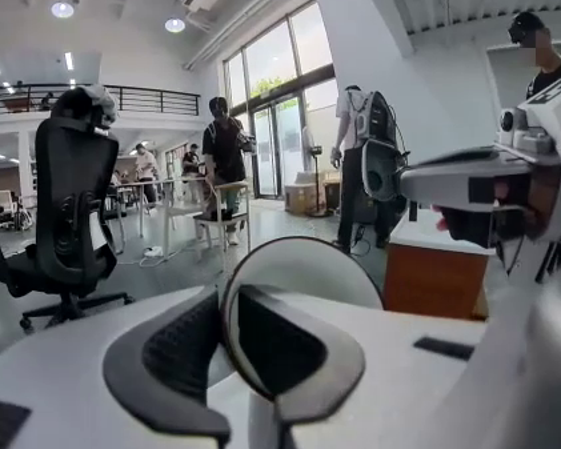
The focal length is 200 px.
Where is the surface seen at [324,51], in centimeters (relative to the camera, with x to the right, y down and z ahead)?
(113.8, -353.3, 338.6)

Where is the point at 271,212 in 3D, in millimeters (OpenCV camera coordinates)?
(-167, -220, 3774)

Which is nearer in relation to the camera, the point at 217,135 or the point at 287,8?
the point at 217,135

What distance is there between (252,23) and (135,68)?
3682 mm

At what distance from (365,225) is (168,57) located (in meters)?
7.162

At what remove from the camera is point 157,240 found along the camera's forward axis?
221.5cm

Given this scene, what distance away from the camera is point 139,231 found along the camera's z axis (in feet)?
8.411

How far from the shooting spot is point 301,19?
10.981 ft

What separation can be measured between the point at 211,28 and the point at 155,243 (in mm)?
6186

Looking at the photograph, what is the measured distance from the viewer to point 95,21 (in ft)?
7.195

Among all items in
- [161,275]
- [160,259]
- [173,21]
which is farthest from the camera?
[173,21]

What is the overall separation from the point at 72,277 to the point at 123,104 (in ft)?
19.500

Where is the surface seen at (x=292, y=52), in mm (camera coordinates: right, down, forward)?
(507, -3979, 3801)

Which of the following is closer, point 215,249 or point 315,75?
point 215,249

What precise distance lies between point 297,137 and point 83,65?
6.287 m

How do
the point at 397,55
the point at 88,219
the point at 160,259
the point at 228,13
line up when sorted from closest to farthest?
the point at 88,219, the point at 160,259, the point at 397,55, the point at 228,13

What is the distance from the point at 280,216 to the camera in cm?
345.7

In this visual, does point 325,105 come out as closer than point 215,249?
No

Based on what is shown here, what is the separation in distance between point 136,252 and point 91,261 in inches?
56.80

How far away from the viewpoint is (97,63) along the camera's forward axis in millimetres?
2958

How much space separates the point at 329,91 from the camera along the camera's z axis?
12.033 ft

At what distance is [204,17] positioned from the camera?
356.9 cm

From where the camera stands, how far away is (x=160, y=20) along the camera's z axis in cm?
329.4
